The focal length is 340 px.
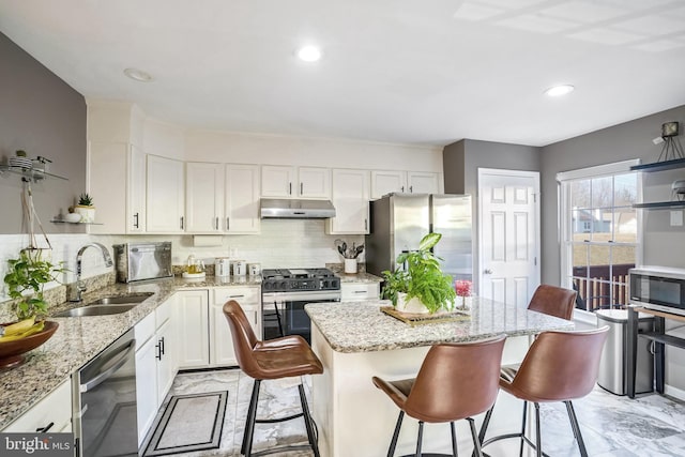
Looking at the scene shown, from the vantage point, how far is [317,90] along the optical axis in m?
2.70

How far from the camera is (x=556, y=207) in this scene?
4199 mm

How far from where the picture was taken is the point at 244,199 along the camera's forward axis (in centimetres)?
384

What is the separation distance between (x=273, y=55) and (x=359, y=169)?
2.14 meters

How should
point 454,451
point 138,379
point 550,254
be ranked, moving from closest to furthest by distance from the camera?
point 454,451 → point 138,379 → point 550,254

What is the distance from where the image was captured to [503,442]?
1.97 m

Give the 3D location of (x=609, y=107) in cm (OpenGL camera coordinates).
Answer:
(238, 108, -304)

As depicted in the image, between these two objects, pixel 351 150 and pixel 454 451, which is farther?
pixel 351 150

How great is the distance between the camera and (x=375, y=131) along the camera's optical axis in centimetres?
377

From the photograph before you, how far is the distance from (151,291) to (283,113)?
77.9 inches

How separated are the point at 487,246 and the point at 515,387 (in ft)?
9.07

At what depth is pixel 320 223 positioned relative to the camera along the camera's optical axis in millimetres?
4289

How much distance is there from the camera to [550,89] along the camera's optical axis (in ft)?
8.75

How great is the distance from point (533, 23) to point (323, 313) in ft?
6.56

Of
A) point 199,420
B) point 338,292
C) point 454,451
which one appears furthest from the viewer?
point 338,292

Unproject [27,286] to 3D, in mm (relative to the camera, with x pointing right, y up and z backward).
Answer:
(-1650, -302, -1787)

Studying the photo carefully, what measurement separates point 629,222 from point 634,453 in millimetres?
2261

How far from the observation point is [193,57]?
2.20 metres

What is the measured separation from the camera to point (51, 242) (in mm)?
2361

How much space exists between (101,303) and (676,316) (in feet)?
14.4

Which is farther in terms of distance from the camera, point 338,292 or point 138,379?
point 338,292

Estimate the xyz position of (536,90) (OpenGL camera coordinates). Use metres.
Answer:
(1.53, 1.09, -2.70)

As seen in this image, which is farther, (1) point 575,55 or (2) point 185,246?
(2) point 185,246
